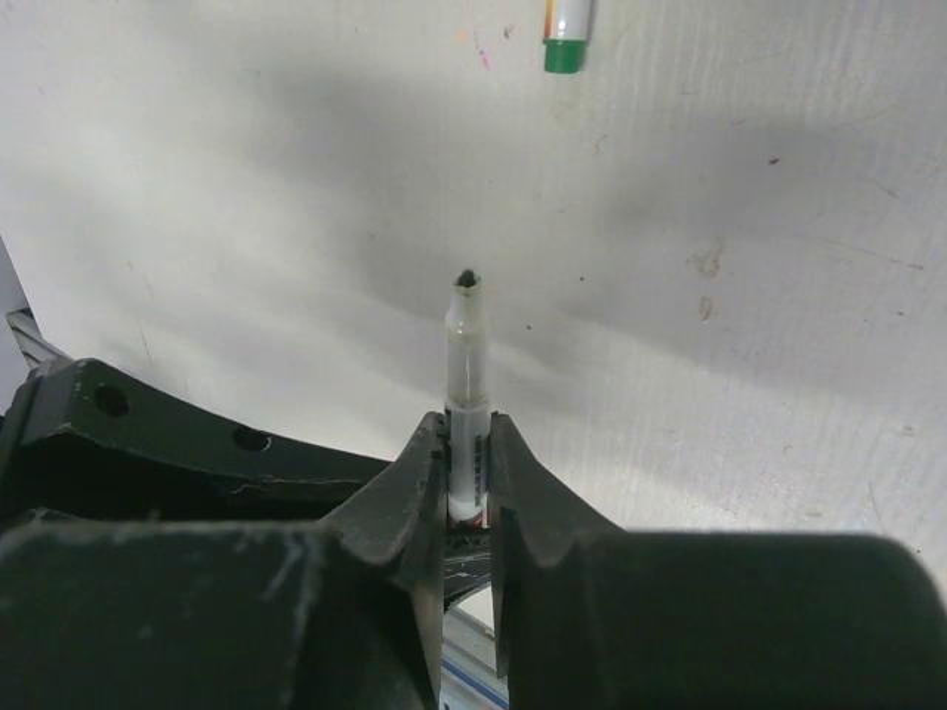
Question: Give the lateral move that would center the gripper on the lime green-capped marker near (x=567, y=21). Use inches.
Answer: Probably 0.9 inches right.

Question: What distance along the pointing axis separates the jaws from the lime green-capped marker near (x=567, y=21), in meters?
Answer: The lime green-capped marker near (x=567, y=21) is 0.067 meters ahead.

